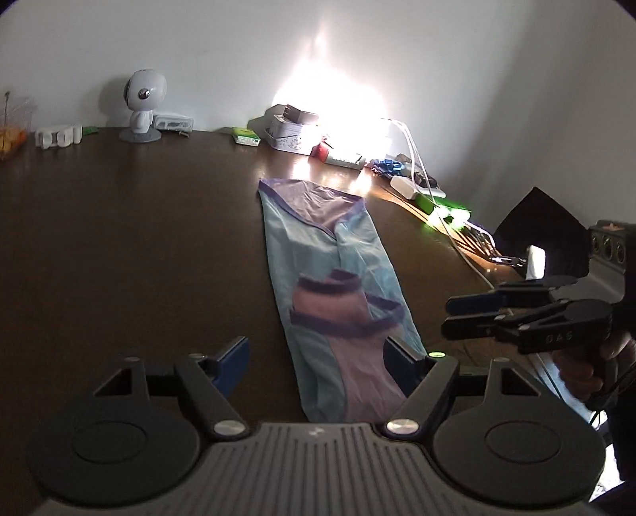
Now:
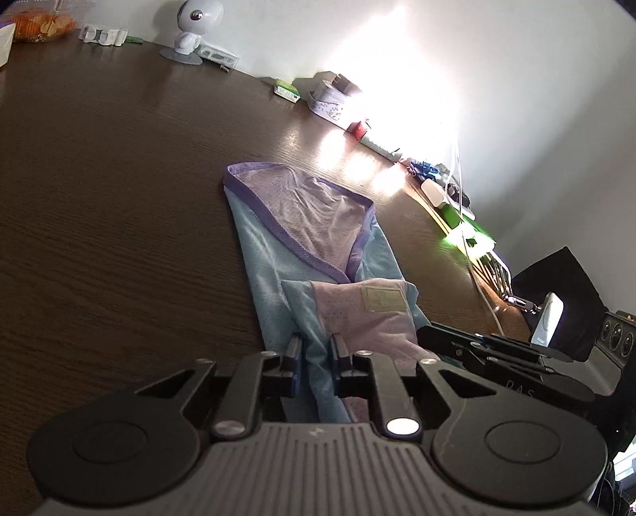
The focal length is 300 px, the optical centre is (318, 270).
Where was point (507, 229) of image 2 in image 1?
[475, 191]
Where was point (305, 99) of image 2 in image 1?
[264, 138]
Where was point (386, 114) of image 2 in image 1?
[339, 127]
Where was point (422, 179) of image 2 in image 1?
[389, 176]
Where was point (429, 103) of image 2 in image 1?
[374, 104]
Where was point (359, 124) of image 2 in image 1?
[319, 146]
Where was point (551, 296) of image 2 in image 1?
[531, 248]
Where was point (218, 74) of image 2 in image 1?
[179, 141]
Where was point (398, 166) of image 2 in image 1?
[364, 171]
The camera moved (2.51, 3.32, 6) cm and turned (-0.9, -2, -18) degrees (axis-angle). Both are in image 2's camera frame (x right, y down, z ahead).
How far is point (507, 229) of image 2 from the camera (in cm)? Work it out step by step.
In image 1: (475, 191)
Lens distortion: too large to triangulate
Estimated depth ≈ 93.5 cm
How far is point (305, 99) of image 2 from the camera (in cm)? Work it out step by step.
In image 1: (264, 138)
Lens distortion: too large to triangulate
Estimated depth ≈ 54.3 cm
